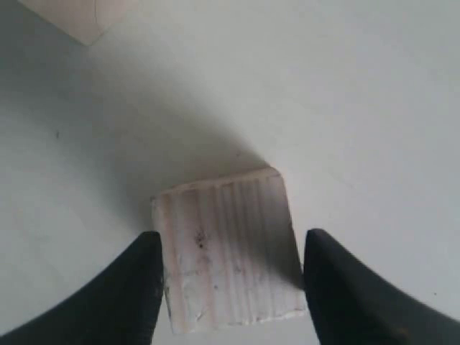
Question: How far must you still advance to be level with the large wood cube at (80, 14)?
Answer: about 6.6 cm

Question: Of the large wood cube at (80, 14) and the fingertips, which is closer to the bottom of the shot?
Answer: the fingertips

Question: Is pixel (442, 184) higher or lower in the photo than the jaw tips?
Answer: higher

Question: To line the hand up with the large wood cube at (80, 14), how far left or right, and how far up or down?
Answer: left 6.5 cm, up 7.8 cm

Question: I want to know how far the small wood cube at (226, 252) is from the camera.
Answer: about 12.7 cm

